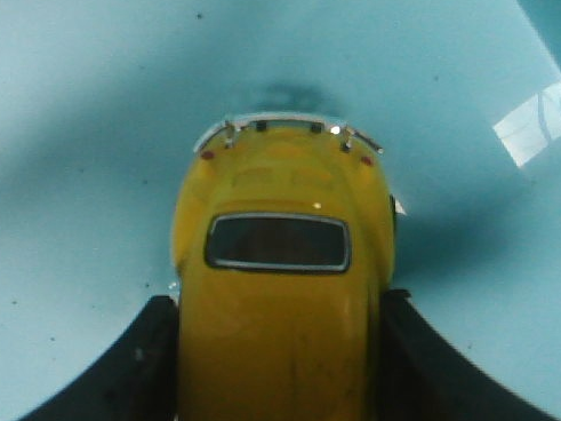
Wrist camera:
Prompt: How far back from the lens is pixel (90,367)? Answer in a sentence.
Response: Pixel (90,367) appears at a camera distance of 8.4 centimetres.

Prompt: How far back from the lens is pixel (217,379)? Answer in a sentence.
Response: Pixel (217,379) appears at a camera distance of 9.6 centimetres.

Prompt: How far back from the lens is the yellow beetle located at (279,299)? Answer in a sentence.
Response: The yellow beetle located at (279,299) appears at a camera distance of 9.8 centimetres.

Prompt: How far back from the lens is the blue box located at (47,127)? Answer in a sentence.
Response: The blue box located at (47,127) appears at a camera distance of 14.1 centimetres.

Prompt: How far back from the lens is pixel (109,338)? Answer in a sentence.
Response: Pixel (109,338) appears at a camera distance of 15.2 centimetres.

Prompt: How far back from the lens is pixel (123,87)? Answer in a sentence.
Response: Pixel (123,87) appears at a camera distance of 13.9 centimetres.

